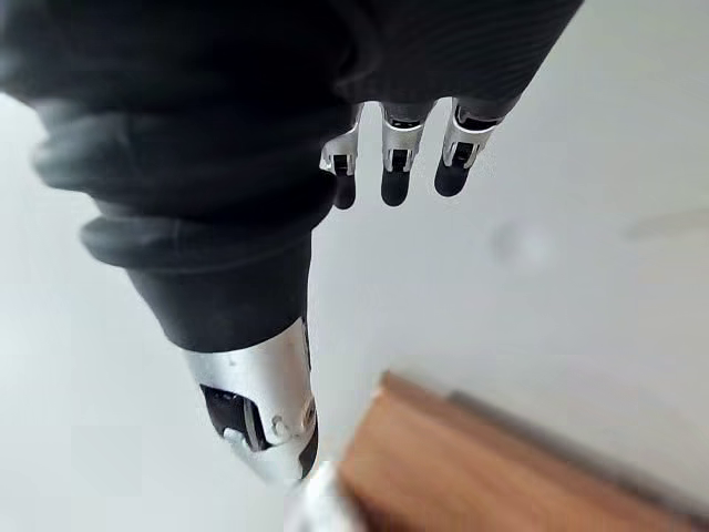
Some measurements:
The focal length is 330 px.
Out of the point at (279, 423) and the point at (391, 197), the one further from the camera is the point at (391, 197).
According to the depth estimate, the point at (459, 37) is 62 mm from the camera.
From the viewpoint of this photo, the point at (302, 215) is 64 mm away.
